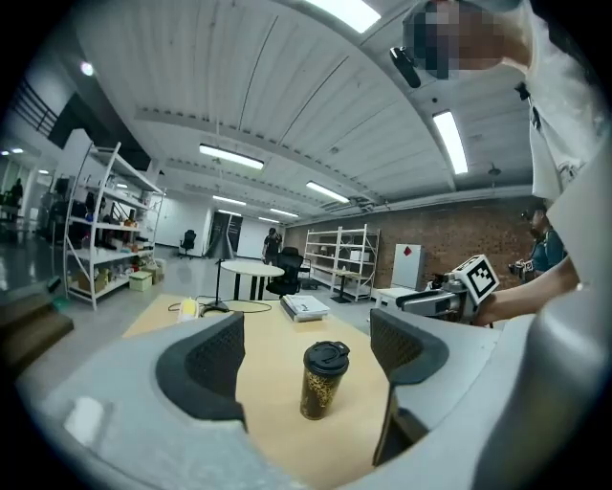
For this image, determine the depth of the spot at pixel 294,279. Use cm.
252.1
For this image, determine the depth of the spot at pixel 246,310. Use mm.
704
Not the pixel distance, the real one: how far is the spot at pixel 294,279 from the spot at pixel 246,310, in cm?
184.5
